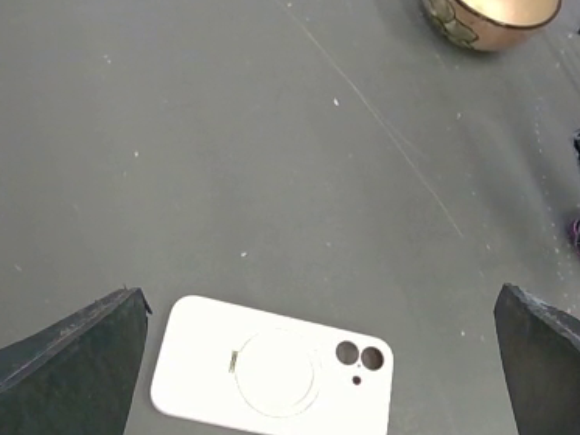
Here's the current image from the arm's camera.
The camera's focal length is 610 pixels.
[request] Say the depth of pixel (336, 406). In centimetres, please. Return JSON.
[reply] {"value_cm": 38.9}
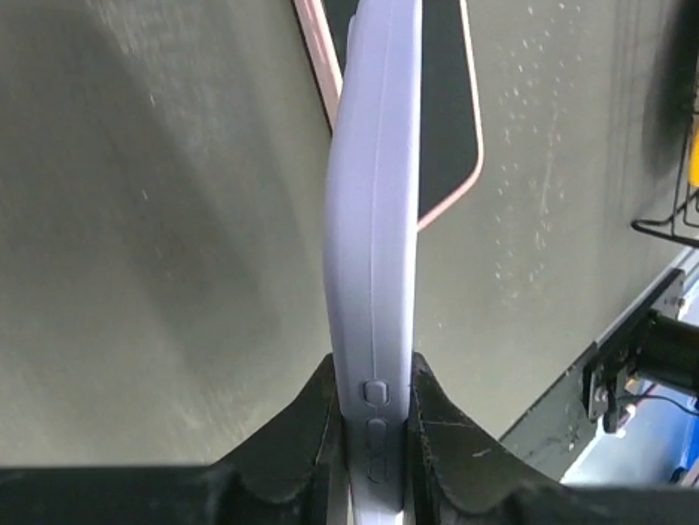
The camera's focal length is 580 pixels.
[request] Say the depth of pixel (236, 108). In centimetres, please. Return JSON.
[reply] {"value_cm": 19.4}
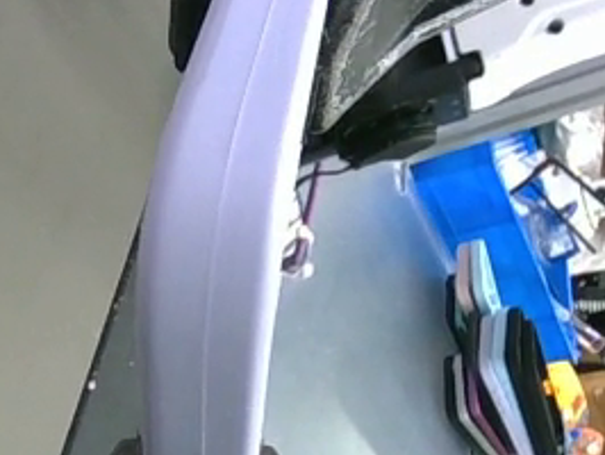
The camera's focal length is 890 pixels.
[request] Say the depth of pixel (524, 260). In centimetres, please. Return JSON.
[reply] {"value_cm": 99.5}
